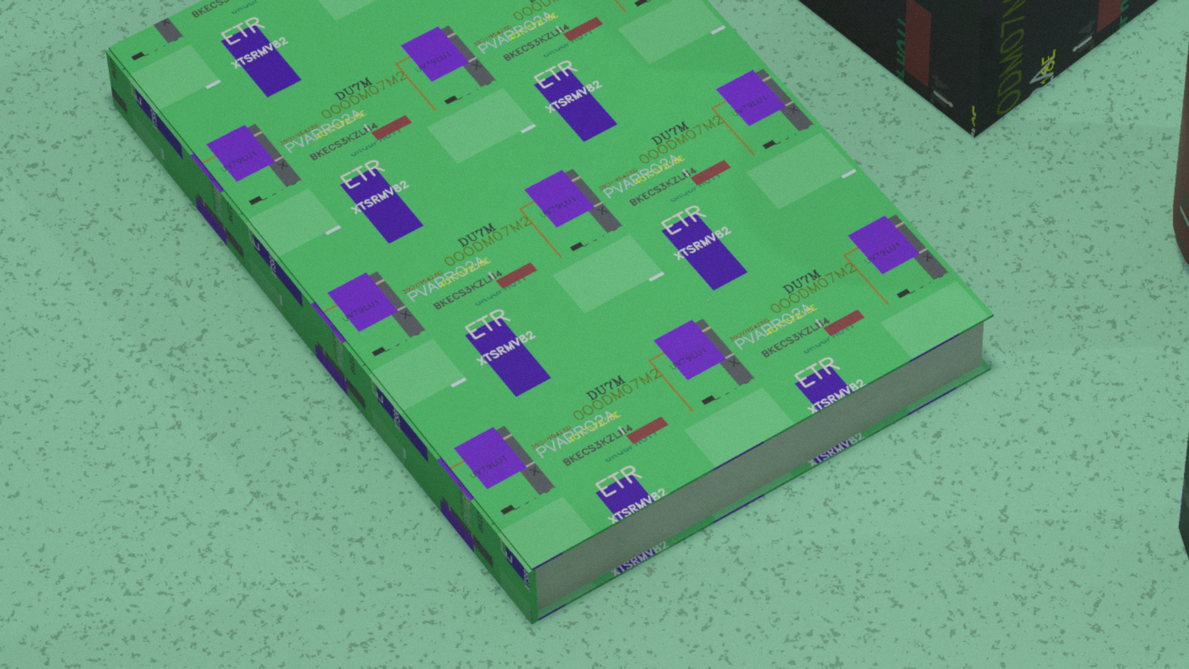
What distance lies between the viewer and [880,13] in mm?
1454

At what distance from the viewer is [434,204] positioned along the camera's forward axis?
55.67 inches

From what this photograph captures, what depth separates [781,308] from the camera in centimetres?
139.0

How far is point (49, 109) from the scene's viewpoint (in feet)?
4.817

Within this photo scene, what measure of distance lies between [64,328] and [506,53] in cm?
14.0

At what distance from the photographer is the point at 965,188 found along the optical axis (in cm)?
144.4

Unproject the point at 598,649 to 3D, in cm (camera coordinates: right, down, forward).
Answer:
(0.1, 7.9, 135.4)

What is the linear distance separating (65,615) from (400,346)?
110 mm

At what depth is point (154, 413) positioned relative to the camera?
1.404 metres

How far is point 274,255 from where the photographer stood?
4.613 feet

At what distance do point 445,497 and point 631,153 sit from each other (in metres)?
0.113

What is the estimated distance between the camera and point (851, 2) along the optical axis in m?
1.463

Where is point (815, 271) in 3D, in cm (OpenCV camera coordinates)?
(5.7, -1.6, 139.7)

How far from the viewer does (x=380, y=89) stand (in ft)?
4.721

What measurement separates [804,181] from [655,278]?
5.1 cm

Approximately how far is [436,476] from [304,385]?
0.186 ft

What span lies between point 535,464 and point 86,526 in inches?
4.66

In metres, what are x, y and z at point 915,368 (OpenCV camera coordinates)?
(0.083, 0.009, 1.387)
